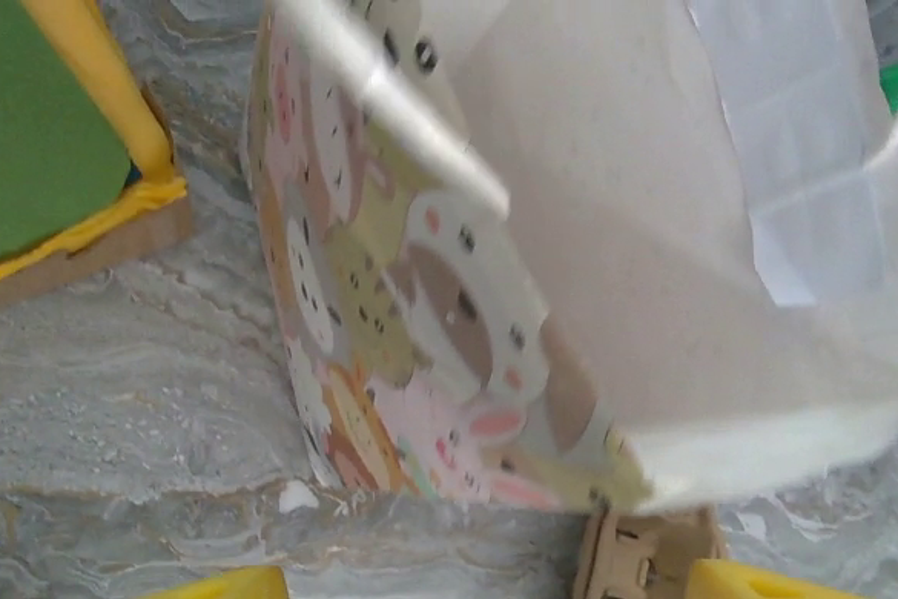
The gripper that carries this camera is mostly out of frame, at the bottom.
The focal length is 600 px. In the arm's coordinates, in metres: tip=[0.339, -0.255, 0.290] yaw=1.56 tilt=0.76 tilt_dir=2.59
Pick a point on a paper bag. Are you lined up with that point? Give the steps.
Paper bag: pixel (562, 357)
Spot straight below the gripper: (269, 515)
Error right in the picture ≈ 0.018 m
Error up in the picture ≈ 0.040 m
Picture right, in the arm's axes = (cos(yaw), sin(yaw)) = (cos(1.56), sin(1.56)) = (0.011, 1.000)
Picture up, in the arm's axes = (-sin(yaw), cos(yaw)) = (-1.000, 0.011)
Move = error right × picture right + error up × picture up = 0.018 × (0.011, 1.000) + 0.040 × (-1.000, 0.011) = (-0.040, 0.018) m
Target = tip + move = (0.339, -0.255) + (-0.040, 0.018) = (0.299, -0.237) m
Length of the move = √((-0.040)² + 0.018²) = 0.044 m
Lined up (within 0.02 m)? 0.044 ≥ 0.02, so no
